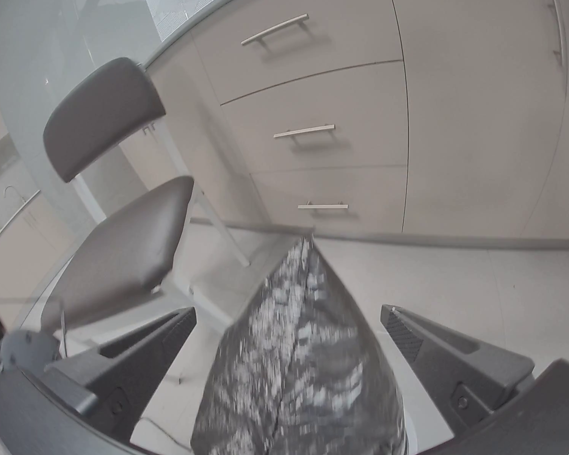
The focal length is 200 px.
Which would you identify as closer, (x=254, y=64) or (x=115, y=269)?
(x=115, y=269)

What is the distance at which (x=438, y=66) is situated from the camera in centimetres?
21.6

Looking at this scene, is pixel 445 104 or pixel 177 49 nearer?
pixel 445 104

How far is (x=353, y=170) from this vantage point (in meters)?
0.455

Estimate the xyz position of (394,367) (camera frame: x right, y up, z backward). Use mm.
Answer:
(270, -351, -392)

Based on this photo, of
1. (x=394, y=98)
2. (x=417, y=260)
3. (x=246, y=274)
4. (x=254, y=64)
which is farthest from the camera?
(x=246, y=274)

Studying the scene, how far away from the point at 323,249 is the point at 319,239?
53mm

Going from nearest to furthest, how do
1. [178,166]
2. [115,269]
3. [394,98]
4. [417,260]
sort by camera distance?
[115,269]
[394,98]
[178,166]
[417,260]

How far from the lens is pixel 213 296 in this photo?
716 millimetres

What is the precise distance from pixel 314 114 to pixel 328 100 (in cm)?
4.5

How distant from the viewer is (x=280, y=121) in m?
0.434

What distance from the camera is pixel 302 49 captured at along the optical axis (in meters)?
0.292

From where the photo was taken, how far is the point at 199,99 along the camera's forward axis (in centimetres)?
46.4

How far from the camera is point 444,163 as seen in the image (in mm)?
339

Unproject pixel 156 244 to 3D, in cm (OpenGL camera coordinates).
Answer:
(-18.6, -2.7, -25.6)

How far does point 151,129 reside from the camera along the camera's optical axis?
62.7 cm

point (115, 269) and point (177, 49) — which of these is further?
point (177, 49)

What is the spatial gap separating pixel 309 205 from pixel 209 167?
38.6 centimetres

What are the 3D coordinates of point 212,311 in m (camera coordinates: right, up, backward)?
(-0.125, -0.148, -0.320)

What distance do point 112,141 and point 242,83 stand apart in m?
0.373

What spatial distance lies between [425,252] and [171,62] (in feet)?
3.244

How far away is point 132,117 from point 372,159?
596mm

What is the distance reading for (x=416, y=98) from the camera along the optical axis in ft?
0.911
